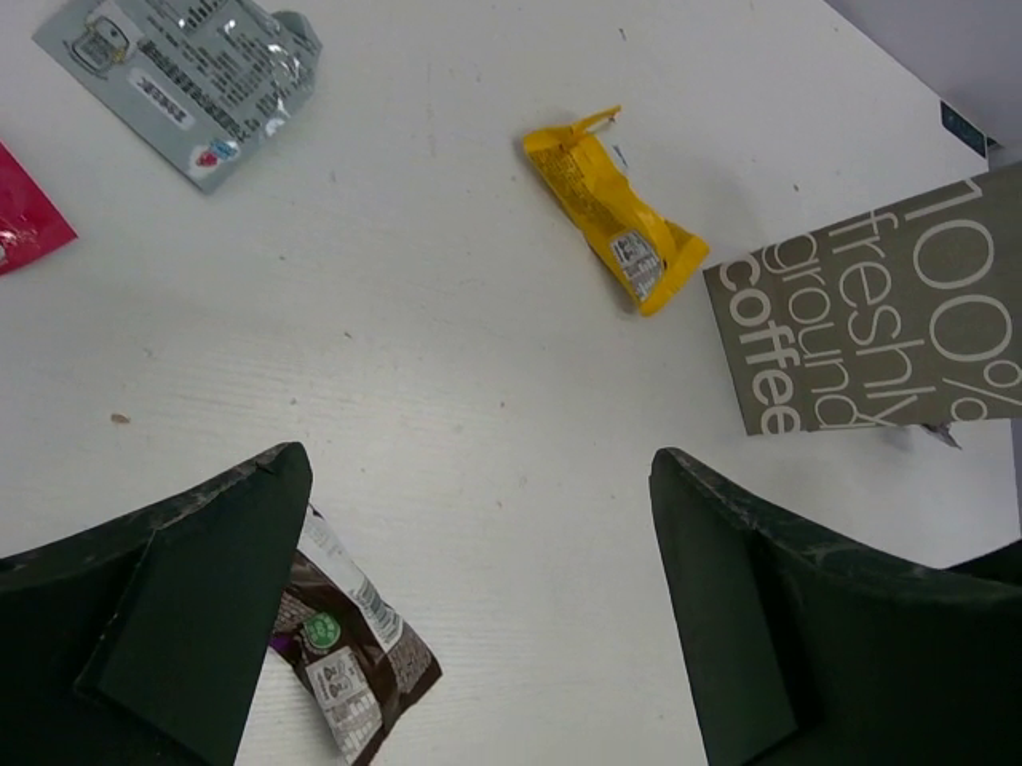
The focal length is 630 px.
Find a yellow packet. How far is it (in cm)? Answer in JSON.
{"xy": [650, 254], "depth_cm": 38.1}
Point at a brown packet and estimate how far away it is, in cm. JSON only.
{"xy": [348, 647], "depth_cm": 27.0}
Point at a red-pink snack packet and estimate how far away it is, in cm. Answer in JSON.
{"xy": [34, 227], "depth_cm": 24.6}
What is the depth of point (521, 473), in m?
0.354
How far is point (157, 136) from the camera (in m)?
0.275
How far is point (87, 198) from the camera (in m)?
0.261
